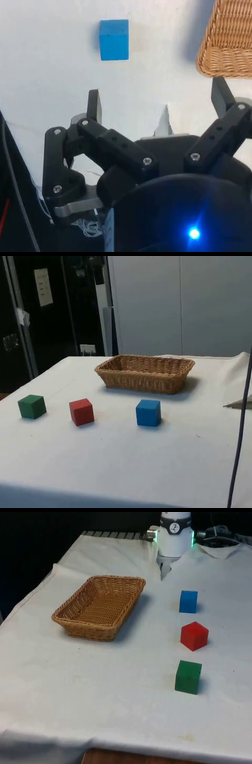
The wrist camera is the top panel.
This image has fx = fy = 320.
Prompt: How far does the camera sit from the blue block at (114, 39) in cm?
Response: ~53.1 centimeters

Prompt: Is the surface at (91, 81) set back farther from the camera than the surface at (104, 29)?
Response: Yes

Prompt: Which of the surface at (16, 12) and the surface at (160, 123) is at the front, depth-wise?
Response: The surface at (16, 12)

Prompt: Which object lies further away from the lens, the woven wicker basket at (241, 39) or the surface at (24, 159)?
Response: The surface at (24, 159)

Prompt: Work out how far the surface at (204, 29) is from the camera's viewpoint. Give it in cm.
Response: ~57.6 centimeters

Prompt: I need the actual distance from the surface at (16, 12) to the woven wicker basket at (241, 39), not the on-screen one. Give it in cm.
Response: ~39.7 centimeters

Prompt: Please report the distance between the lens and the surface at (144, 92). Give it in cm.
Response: ~67.7 centimeters

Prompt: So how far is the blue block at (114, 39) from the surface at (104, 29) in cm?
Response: ~2.8 centimeters

